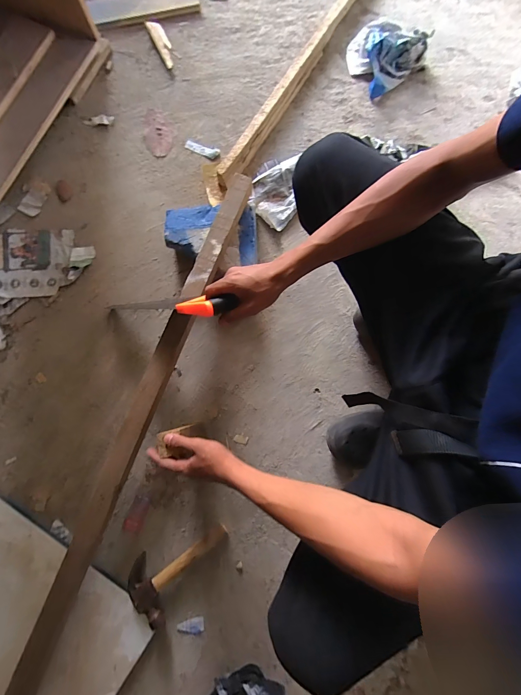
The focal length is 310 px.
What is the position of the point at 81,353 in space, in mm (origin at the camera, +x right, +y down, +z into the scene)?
(-416, 15, 730)

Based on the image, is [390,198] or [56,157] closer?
[390,198]

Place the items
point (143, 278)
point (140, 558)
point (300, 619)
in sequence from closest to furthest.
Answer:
1. point (300, 619)
2. point (140, 558)
3. point (143, 278)

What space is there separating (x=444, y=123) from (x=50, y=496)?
136.5cm

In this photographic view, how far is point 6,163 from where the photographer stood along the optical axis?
30.86 inches

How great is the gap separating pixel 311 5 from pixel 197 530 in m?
1.508

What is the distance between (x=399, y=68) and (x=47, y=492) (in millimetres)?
1403

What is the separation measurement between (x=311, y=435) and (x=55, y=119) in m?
1.038

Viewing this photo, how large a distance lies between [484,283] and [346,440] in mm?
375

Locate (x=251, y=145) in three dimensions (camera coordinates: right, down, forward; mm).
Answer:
(-23, -524, 815)

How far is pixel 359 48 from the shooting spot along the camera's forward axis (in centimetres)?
90.8

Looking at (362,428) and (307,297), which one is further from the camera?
(307,297)

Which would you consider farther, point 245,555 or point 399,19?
point 399,19

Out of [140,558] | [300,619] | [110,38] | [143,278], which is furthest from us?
[110,38]

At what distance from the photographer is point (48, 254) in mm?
771

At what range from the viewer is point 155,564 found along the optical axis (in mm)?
654

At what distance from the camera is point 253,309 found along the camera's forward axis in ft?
1.544

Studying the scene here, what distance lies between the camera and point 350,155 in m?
0.505

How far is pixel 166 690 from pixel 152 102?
1.380m

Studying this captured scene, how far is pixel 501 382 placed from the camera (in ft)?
1.023

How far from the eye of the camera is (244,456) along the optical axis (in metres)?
0.700

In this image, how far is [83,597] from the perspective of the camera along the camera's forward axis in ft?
2.045

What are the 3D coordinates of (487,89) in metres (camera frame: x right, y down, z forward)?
(0.653, -0.743, 0.904)
